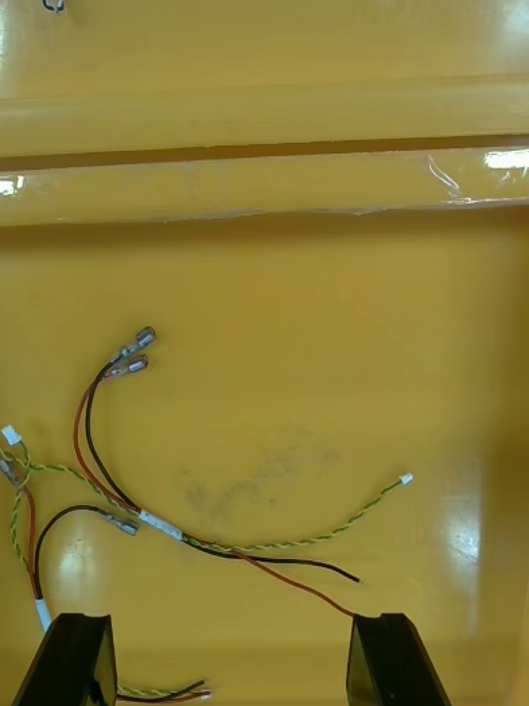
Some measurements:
Estimate the camera's range to pixel (x=426, y=173). A rough figure will do.
Answer: 154 millimetres
depth of pixel (x=470, y=474)
A rough figure will do.
Answer: 256 millimetres
Need depth of pixel (x=500, y=20) from the camera. A rough figure will do.
Answer: 203 millimetres
Camera-to-pixel (x=389, y=577) range? A rough figure will do.
Answer: 271 millimetres
